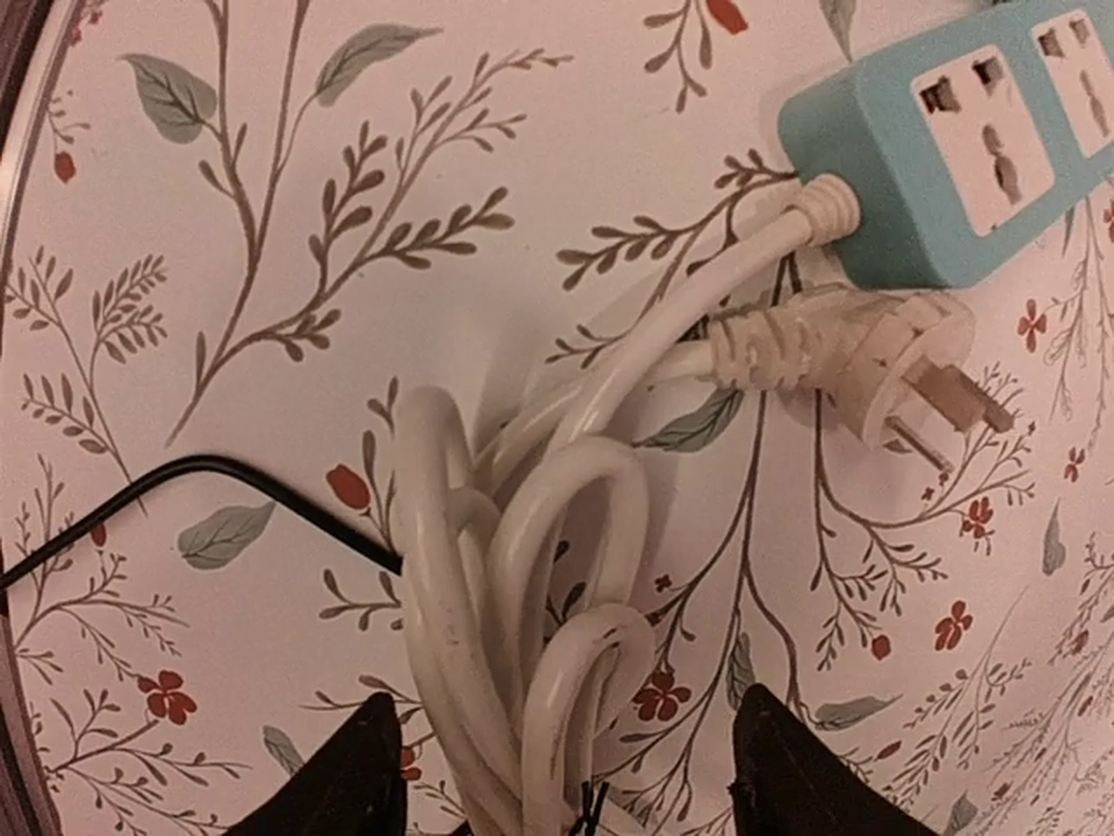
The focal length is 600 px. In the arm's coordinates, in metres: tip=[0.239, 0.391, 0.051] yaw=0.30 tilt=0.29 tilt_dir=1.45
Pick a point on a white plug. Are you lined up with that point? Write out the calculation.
White plug: pixel (871, 361)
Where the gripper would land: (566, 720)
Offset right in the image ≈ 0.058 m
Offset up in the image ≈ 0.059 m
Image right, in the arm's axes = (cos(yaw), sin(yaw)) = (cos(0.30), sin(0.30)) = (0.955, 0.296)
Image up, in the arm's axes = (-sin(yaw), cos(yaw)) = (-0.296, 0.955)
Move = offset right × image right + offset up × image up = 0.058 × (0.955, 0.296) + 0.059 × (-0.296, 0.955) = (0.038, 0.074) m
Goal = tip + move = (0.239, 0.391) + (0.038, 0.074) = (0.277, 0.465) m
Length of the move = √(0.038² + 0.074²) = 0.083 m
Lined up (within 0.02 m)? 0.083 ≥ 0.02, so no
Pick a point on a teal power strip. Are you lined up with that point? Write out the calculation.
Teal power strip: pixel (949, 131)
Where the gripper would land: (566, 720)
Offset right in the image ≈ 0.077 m
Offset up in the image ≈ 0.105 m
Image right, in the arm's axes = (cos(yaw), sin(yaw)) = (cos(0.30), sin(0.30)) = (0.955, 0.296)
Image up, in the arm's axes = (-sin(yaw), cos(yaw)) = (-0.296, 0.955)
Move = offset right × image right + offset up × image up = 0.077 × (0.955, 0.296) + 0.105 × (-0.296, 0.955) = (0.042, 0.123) m
Goal = tip + move = (0.239, 0.391) + (0.042, 0.123) = (0.281, 0.514) m
Length of the move = √(0.042² + 0.123²) = 0.130 m
Lined up (within 0.02 m)? 0.130 ≥ 0.02, so no
